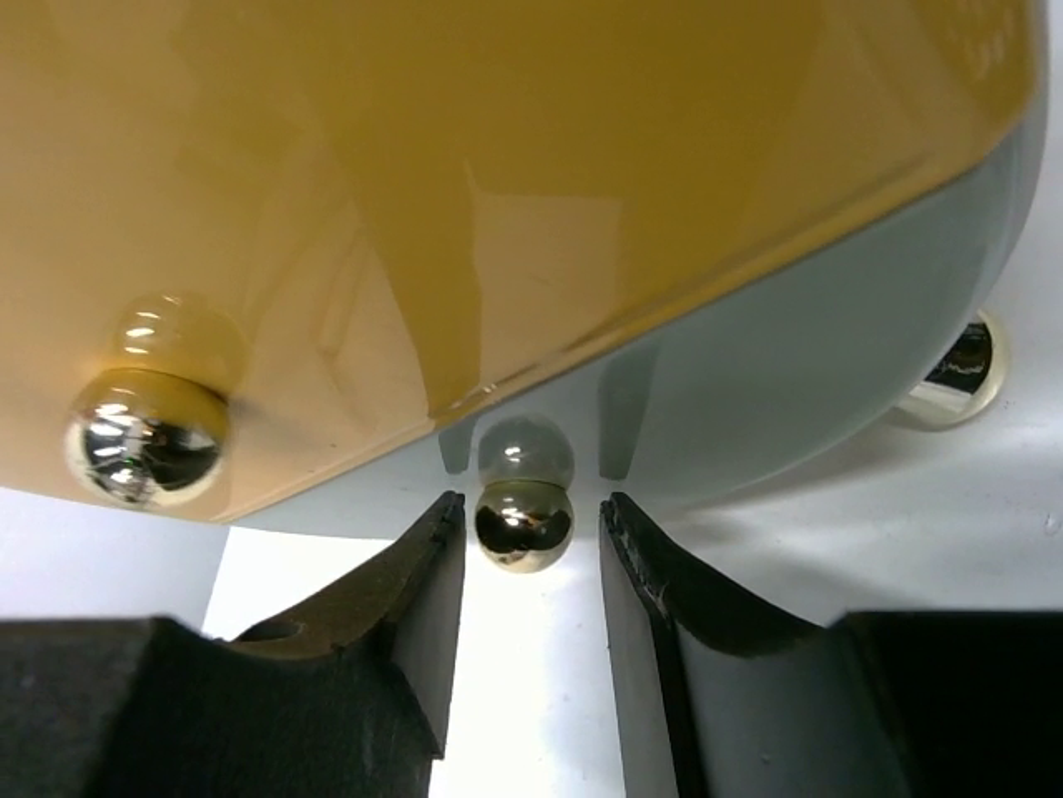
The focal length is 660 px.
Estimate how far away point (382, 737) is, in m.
0.068
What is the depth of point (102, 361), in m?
0.096
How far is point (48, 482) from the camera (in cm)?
14.6
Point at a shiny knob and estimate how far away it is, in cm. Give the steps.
Location: (150, 431)
Edge pixels: (131, 507), (158, 372)
Size in pixels = √((158 − 131)² + (507 − 372)²) = 138 px
Physical size ≈ 2.1 cm
Depth = focal length × physical size / size in pixels = 660 × 2.1 / 138 = 10.0 cm
